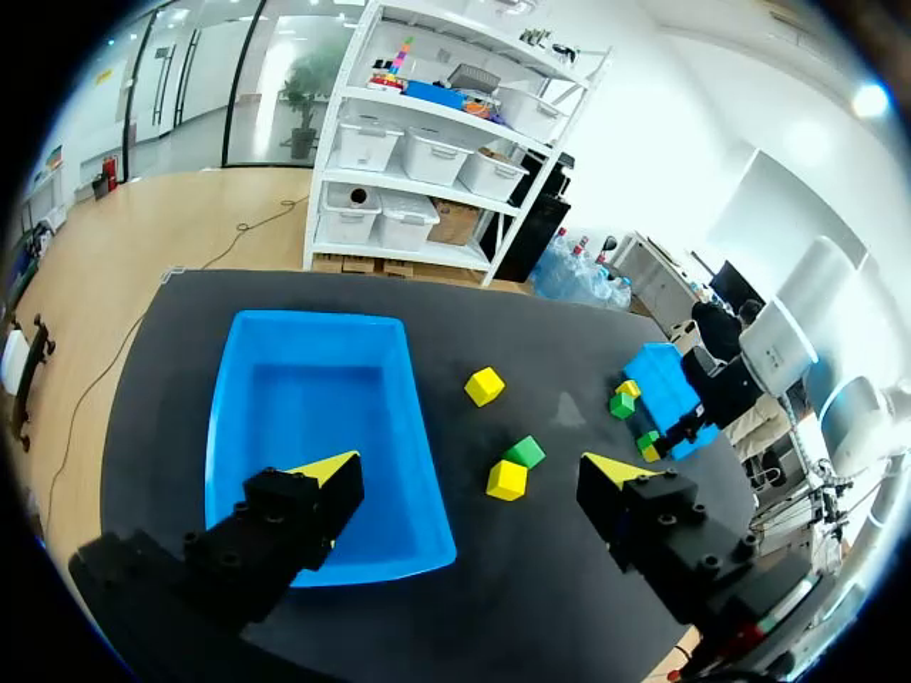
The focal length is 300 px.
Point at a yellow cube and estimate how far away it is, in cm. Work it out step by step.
Pixel: (484, 386)
Endpoints: (471, 397), (497, 375)
Size in pixels = sqrt((497 - 471)**2 + (397 - 375)**2) = 34 px
Real size ~ 4.0 cm
Distance from the camera = focal length * real size / size in pixels = 300 * 4.0 / 34 = 35.3 cm
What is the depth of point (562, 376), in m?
0.454
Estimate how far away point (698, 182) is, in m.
2.180
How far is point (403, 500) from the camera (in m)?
0.243
